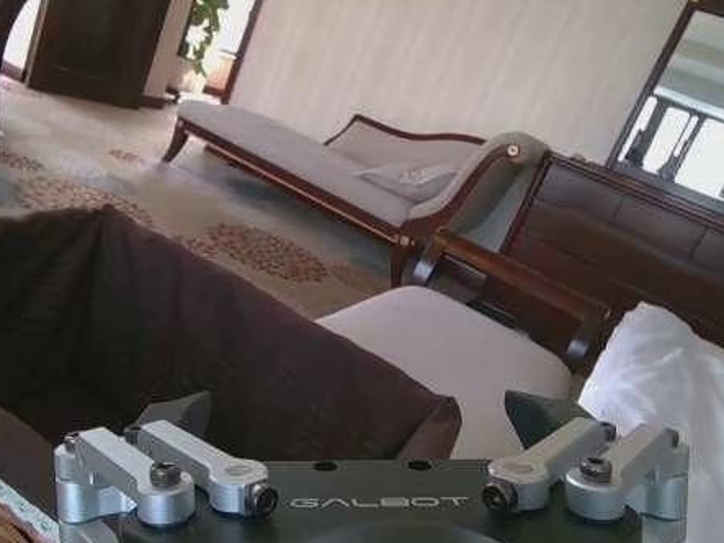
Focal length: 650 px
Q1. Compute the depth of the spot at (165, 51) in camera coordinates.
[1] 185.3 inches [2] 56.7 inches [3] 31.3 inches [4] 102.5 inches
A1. 1

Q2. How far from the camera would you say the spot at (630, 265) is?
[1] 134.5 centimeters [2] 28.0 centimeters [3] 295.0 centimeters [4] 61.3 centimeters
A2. 3

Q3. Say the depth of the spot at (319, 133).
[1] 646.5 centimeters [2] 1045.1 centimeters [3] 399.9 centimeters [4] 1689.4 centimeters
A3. 3

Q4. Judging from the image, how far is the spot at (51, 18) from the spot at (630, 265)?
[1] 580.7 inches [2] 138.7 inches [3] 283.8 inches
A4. 2

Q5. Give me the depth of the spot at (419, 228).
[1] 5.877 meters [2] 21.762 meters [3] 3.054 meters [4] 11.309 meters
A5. 3

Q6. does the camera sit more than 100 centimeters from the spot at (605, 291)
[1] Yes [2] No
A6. 1

